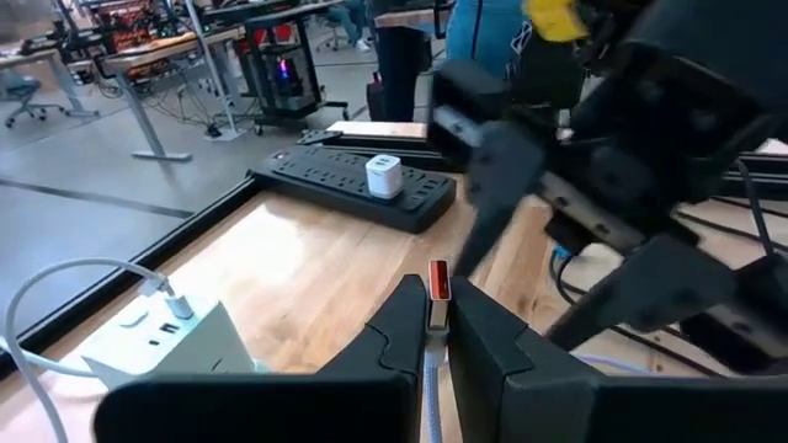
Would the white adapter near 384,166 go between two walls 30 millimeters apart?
No
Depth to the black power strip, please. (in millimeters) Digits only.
541
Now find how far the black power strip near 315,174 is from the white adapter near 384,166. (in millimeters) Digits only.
129
